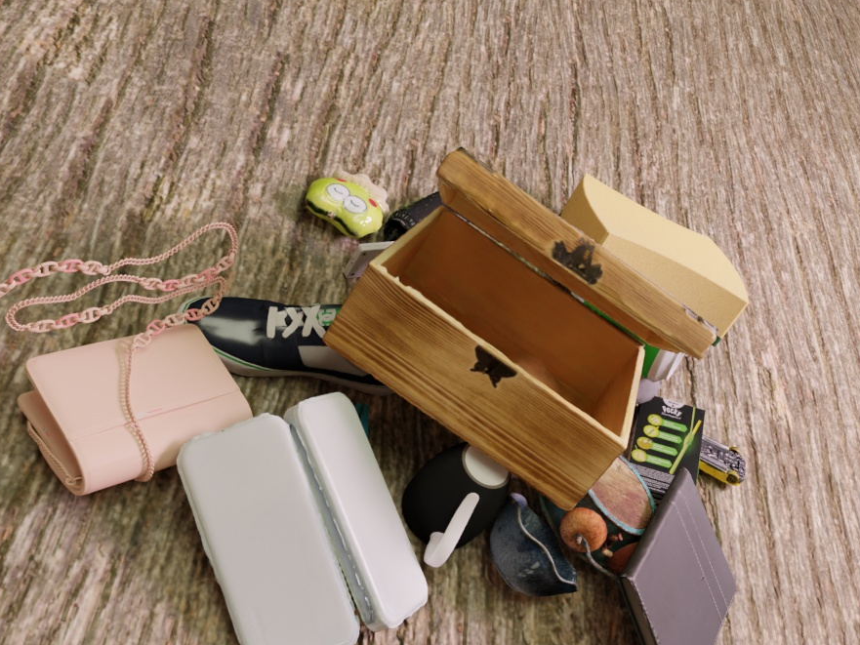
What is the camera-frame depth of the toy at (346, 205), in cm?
103.9
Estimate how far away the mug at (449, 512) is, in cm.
83.6
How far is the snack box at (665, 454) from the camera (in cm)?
106.1
